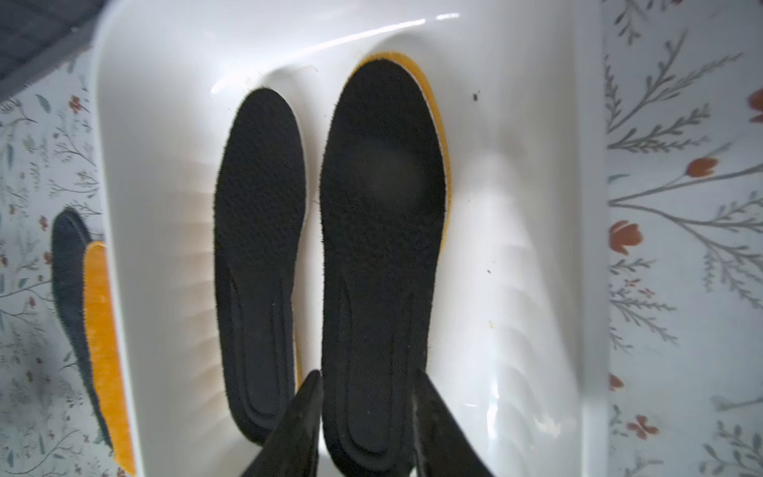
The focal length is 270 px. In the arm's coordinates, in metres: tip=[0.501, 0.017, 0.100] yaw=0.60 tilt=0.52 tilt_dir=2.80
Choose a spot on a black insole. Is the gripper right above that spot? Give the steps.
Black insole: at (382, 174)
Spot straight below the gripper: (403, 326)
Gap right in the picture ≈ -0.012 m
Gap up in the picture ≈ 0.078 m
Picture right, in the arm's axes = (cos(yaw), sin(yaw)) = (cos(0.60), sin(0.60)) = (0.825, 0.565)
Picture up, in the arm's axes = (-sin(yaw), cos(yaw)) = (-0.565, 0.825)
Move = gap right × picture right + gap up × picture up = -0.012 × (0.825, 0.565) + 0.078 × (-0.565, 0.825) = (-0.054, 0.058) m
Target = tip + move = (0.501, 0.017) + (-0.054, 0.058) = (0.447, 0.075) m
Length of the move = √((-0.054)² + 0.058²) = 0.079 m
Lined up (within 0.02 m)? 0.079 ≥ 0.02, so no
